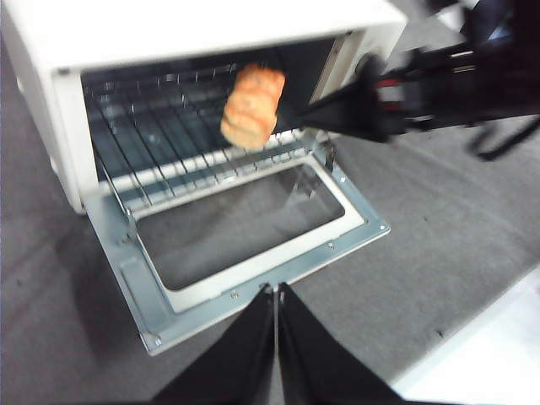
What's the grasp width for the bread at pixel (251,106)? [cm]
5.4
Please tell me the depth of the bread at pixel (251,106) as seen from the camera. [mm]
389
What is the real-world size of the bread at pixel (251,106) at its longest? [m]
0.086
